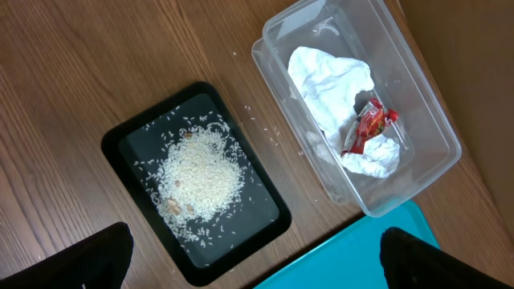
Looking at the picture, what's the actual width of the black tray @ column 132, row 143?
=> 0.200 meters
